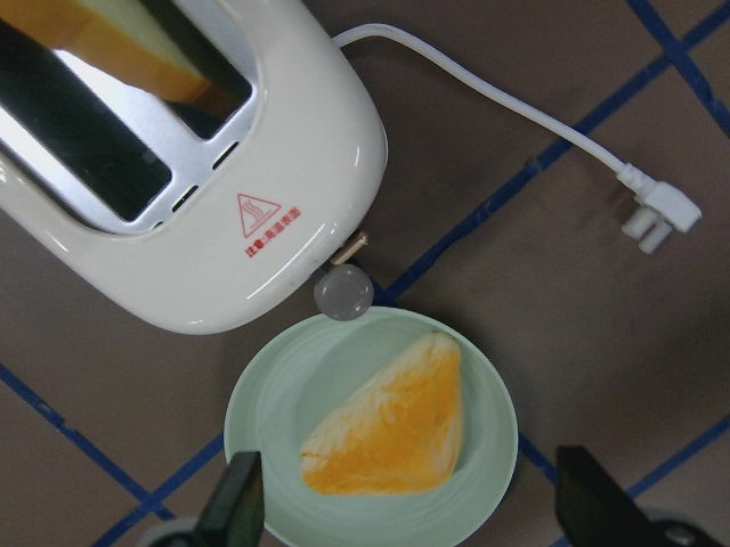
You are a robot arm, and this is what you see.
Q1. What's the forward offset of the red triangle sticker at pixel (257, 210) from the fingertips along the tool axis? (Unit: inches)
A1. 1.4

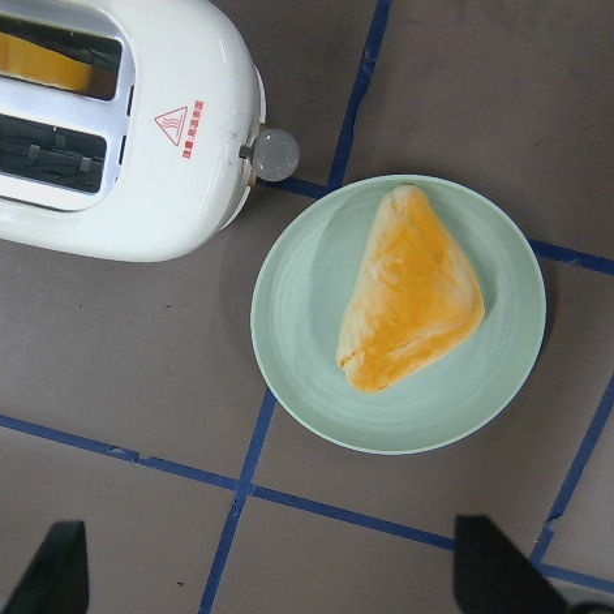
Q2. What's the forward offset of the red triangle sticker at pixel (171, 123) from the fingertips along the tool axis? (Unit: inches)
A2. 4.8

